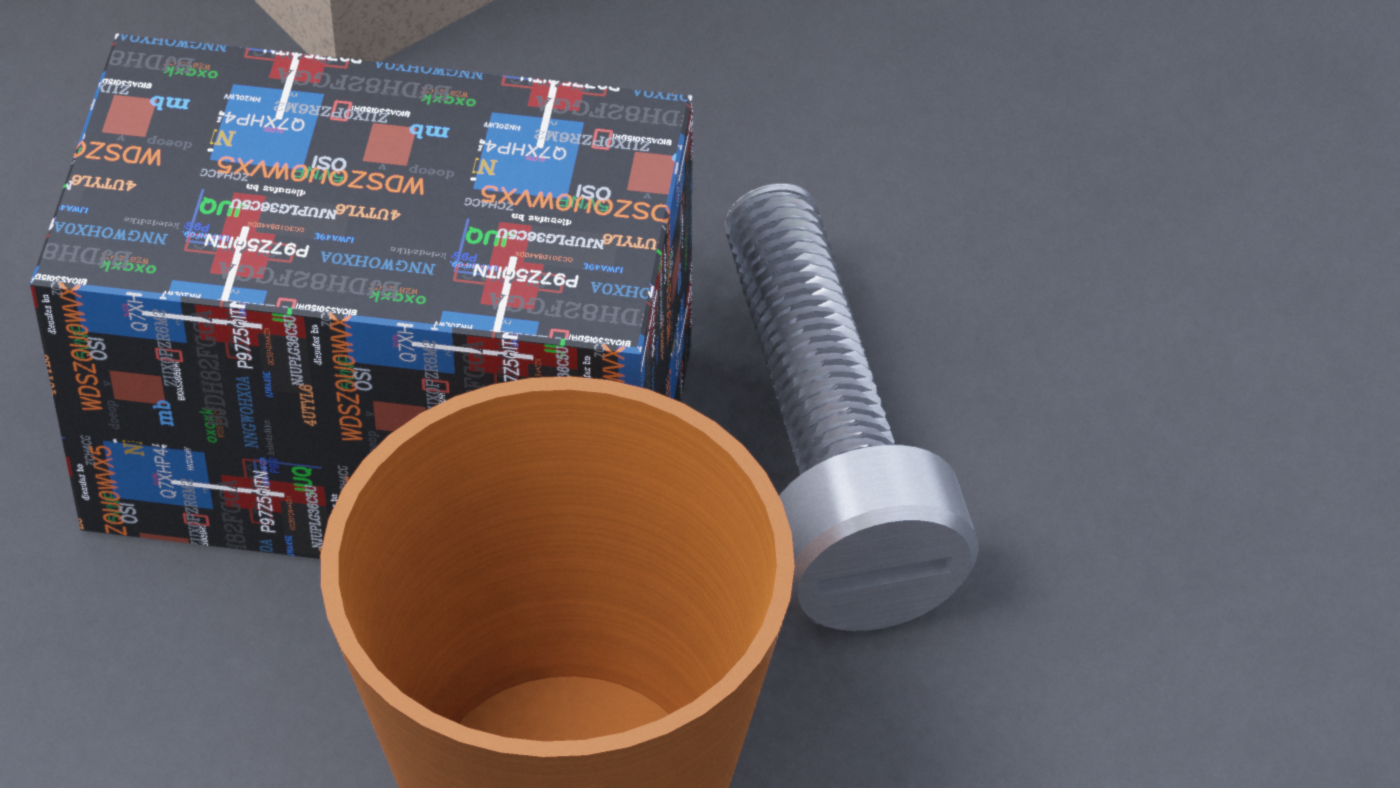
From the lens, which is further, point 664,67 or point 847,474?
point 664,67

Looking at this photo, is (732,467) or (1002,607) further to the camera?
(1002,607)

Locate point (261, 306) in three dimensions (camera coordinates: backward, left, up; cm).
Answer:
(-66.5, 7.9, 1.6)

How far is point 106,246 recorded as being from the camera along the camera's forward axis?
67.4cm

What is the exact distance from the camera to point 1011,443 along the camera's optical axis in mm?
743

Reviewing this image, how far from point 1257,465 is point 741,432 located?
10.4 cm

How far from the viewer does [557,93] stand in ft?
2.294

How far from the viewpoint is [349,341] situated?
0.668m

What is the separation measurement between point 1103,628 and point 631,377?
114 mm

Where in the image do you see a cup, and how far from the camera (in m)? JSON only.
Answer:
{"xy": [559, 589], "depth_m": 0.685}

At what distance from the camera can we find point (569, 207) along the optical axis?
0.681 metres

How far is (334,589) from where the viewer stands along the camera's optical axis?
2.050 ft

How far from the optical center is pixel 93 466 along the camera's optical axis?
709 mm

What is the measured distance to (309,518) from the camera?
71.2 centimetres

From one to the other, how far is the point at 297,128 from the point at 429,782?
5.34 inches

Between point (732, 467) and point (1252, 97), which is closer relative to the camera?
point (732, 467)

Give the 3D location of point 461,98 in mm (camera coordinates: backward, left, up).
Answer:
(-698, 45, 56)

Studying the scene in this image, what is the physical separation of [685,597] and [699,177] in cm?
14.2
